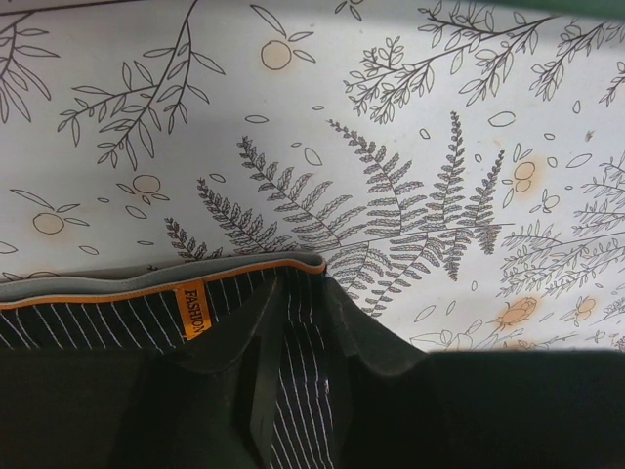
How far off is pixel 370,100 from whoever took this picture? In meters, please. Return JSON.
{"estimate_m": 0.121}
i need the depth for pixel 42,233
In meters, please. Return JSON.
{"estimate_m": 0.122}
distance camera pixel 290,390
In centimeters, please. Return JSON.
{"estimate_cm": 18.3}
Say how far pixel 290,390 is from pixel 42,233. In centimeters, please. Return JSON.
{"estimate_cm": 12.4}
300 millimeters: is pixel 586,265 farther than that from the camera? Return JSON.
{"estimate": false}
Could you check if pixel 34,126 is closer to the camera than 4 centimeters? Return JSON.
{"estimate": false}
